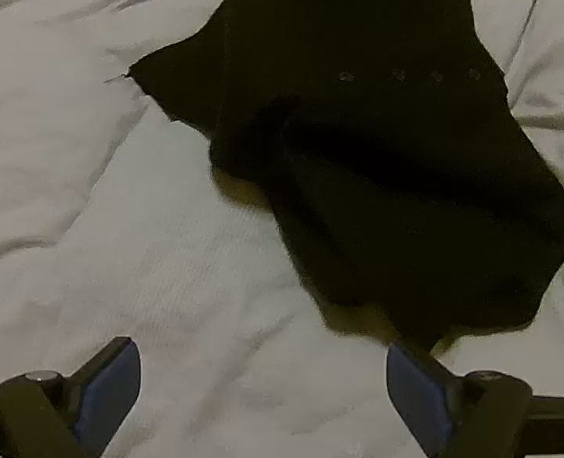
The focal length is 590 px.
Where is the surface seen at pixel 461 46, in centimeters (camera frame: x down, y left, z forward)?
(-14.5, -14.4, 43.7)

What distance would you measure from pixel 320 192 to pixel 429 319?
10.8cm

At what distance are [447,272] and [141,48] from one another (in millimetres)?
311

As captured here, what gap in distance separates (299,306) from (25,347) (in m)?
0.186

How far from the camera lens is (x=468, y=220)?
37.8 centimetres

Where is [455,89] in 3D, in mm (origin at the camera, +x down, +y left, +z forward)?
(-103, -130, 416)

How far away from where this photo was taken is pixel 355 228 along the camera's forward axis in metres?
0.372

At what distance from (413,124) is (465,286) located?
11.8 cm

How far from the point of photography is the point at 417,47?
432 mm

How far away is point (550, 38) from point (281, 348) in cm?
35.2

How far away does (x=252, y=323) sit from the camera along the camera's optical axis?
13.94 inches

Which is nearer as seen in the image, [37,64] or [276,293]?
[276,293]

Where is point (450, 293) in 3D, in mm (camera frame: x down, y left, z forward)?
(40, -105, 354)

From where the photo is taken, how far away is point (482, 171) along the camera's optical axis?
0.381m

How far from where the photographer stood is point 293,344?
0.350 meters

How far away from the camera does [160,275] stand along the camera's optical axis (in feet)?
1.220

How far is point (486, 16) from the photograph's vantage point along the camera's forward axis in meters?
0.472

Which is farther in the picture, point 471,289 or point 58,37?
point 58,37

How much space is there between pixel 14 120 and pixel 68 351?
0.207m

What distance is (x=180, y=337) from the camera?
1.157 ft

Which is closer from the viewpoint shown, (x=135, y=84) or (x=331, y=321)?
(x=331, y=321)
